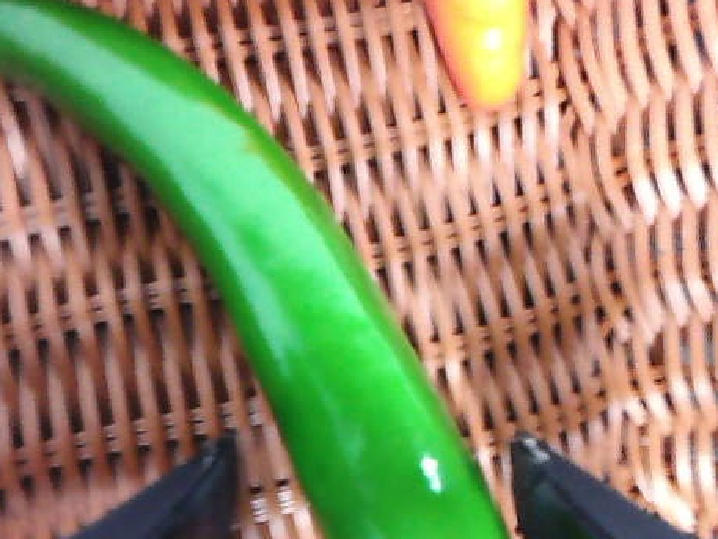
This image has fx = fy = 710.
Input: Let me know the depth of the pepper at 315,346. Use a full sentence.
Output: Seen from the camera, the pepper at 315,346 lies at a depth of 10.9 cm.
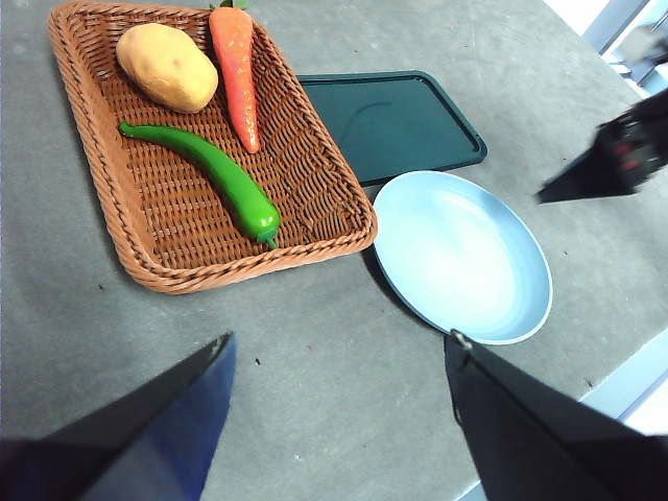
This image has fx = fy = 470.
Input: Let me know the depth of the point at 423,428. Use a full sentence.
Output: Seen from the camera, the point at 423,428 lies at a depth of 35.9 cm.
